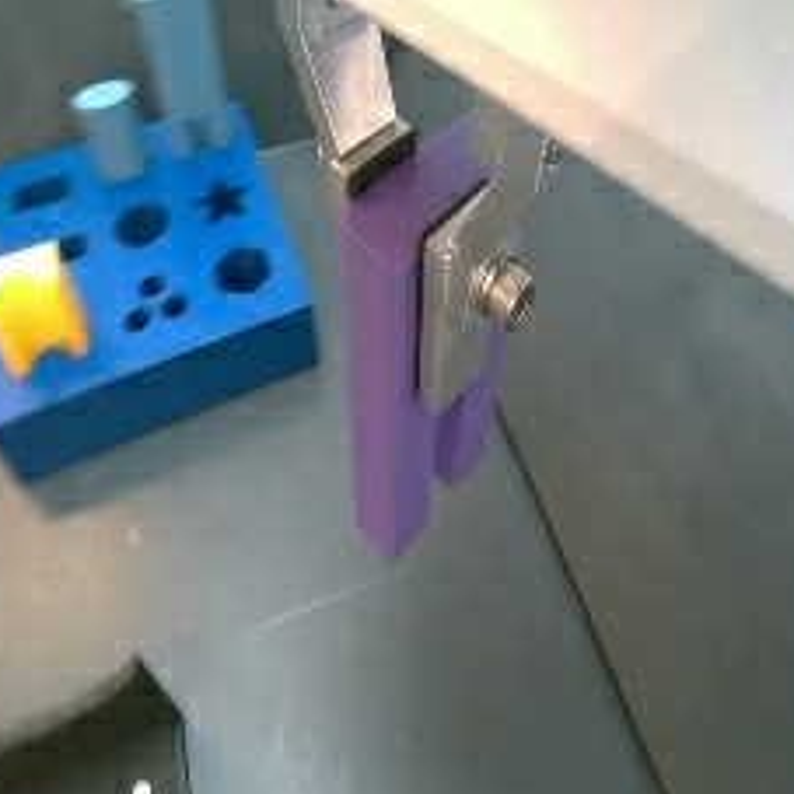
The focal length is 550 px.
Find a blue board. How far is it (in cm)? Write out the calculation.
Pixel: (187, 278)
Opposite edges: (66, 150), (167, 422)
Span in pixels = √((167 - 66)² + (422 - 150)²) = 290 px
True span ≈ 23.1 cm
Distance from the camera = focal length × true span / span in pixels = 550 × 23.1 / 290 = 43.8 cm
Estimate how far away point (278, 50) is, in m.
0.531
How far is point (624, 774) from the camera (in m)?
0.309
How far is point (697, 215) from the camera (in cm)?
6.7
